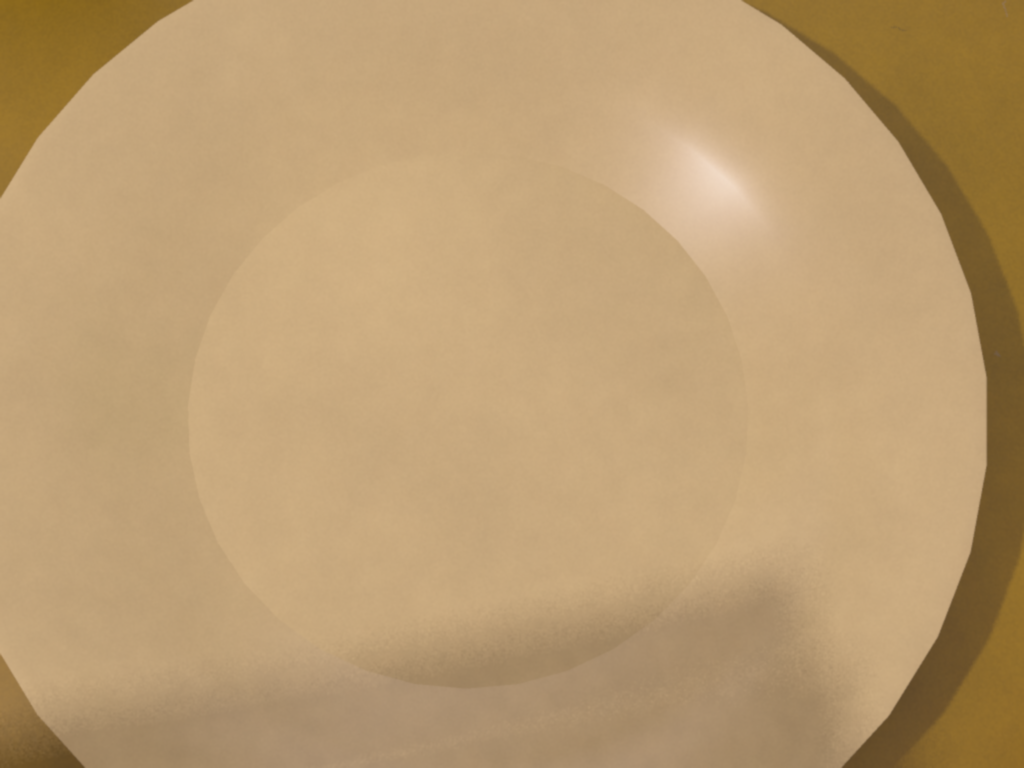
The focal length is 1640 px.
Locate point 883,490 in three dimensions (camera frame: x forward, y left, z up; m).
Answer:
(0.317, -0.072, -0.021)

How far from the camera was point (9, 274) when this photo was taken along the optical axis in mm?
323

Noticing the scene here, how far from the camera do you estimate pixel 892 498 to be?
31.6 cm

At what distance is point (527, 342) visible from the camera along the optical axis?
0.339 metres

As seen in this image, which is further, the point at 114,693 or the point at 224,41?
the point at 224,41

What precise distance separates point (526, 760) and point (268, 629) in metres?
0.056

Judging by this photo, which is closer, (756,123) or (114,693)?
(114,693)

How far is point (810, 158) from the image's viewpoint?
0.337m

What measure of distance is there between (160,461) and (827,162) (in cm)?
14.8

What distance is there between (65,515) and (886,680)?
157mm

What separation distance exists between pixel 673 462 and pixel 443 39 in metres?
0.102

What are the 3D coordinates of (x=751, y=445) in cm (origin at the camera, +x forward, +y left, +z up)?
(33.2, -4.8, -1.2)

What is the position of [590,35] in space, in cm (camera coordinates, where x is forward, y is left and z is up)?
(34.7, -1.7, 7.4)

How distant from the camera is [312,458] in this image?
0.330 m

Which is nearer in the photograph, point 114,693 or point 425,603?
point 114,693

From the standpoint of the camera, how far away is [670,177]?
347mm

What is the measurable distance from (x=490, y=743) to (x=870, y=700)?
0.071m

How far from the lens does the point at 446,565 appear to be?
32.4 centimetres

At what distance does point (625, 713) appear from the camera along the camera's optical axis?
31.1cm

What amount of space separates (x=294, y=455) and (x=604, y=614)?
0.070m

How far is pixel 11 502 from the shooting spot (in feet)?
1.020
